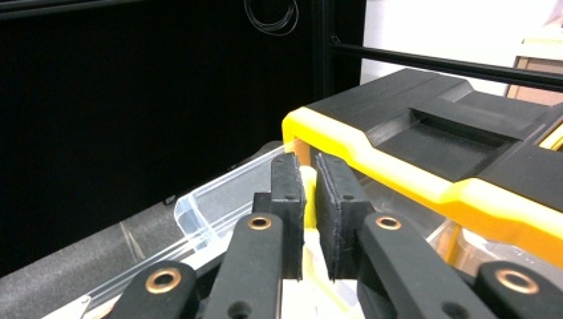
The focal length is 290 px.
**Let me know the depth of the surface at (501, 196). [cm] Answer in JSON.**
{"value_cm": 12.3}

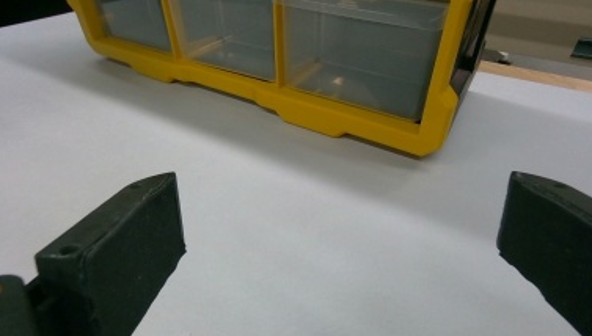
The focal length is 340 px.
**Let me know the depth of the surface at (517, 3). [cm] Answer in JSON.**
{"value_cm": 108.2}

